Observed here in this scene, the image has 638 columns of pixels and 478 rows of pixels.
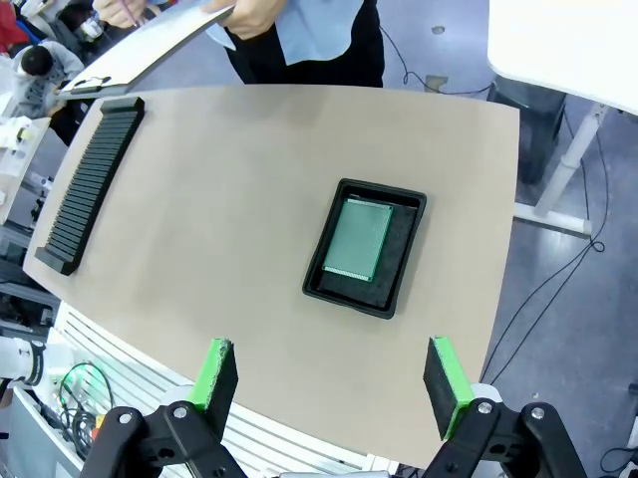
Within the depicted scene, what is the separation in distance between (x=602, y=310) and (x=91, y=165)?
1.849 metres

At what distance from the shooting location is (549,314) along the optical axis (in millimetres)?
1196

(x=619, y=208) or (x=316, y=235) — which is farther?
(x=619, y=208)

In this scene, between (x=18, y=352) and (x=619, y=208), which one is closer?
(x=18, y=352)

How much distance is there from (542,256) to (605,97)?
0.913 meters

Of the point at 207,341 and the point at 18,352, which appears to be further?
the point at 18,352

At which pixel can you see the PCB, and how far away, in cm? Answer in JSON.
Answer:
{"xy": [357, 240], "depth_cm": 53.1}

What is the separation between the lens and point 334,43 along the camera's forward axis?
654 mm

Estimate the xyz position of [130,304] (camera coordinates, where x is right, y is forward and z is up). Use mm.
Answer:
(-382, 645, -116)

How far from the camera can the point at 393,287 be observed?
19.30 inches

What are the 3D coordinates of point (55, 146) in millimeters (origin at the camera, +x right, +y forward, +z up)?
(-2214, 2331, 836)

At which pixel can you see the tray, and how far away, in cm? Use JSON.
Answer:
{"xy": [400, 270], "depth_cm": 48.9}

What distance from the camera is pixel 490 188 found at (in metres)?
0.503

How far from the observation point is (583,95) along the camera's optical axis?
20.44 inches

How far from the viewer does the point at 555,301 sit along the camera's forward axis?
120.2 centimetres

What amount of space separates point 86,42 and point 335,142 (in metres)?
4.055

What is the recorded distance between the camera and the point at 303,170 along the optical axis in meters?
0.611

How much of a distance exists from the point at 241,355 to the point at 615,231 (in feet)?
5.144

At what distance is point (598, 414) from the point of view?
100.0 cm
